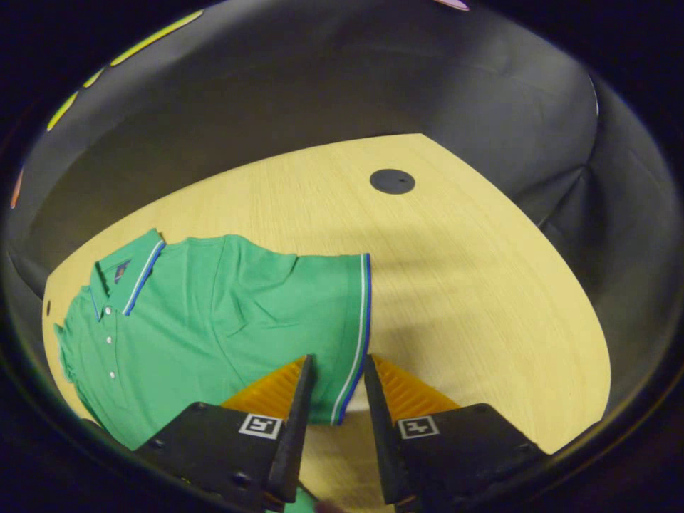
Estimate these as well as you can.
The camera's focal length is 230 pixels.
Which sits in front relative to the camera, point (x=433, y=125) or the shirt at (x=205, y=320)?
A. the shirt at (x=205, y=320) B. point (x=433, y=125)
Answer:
A
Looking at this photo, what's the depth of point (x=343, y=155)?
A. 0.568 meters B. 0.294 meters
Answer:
B
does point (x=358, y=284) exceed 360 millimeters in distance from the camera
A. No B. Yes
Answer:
A
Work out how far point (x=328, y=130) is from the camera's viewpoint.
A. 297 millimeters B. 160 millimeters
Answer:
A
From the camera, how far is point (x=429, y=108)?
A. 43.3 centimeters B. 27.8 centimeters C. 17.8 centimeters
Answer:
B
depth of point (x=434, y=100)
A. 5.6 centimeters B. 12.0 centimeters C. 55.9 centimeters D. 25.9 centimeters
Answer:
D
